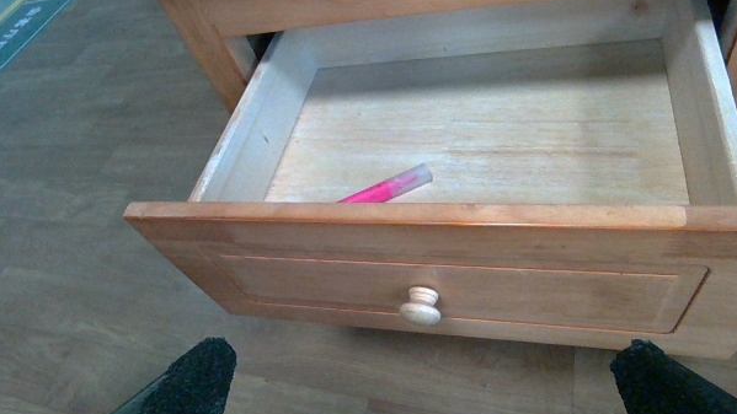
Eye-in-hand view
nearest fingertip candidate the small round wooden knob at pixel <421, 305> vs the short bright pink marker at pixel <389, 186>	The small round wooden knob
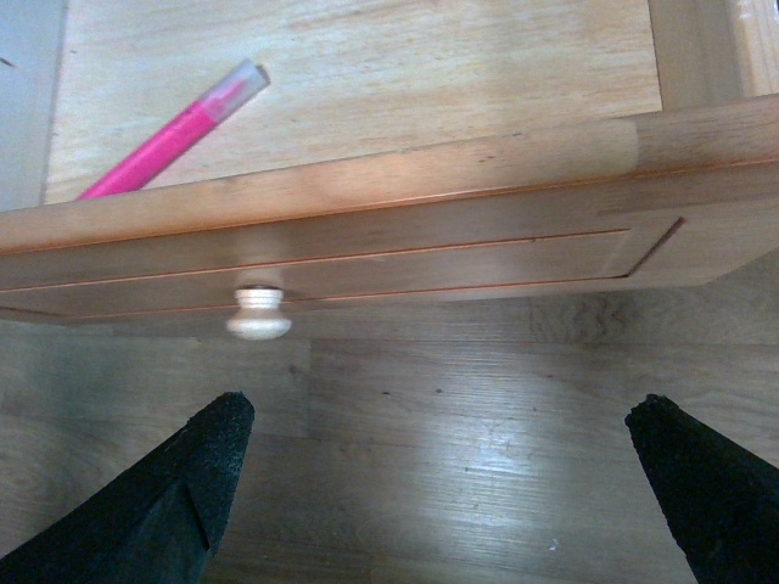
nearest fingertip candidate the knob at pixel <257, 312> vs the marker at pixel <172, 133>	The knob
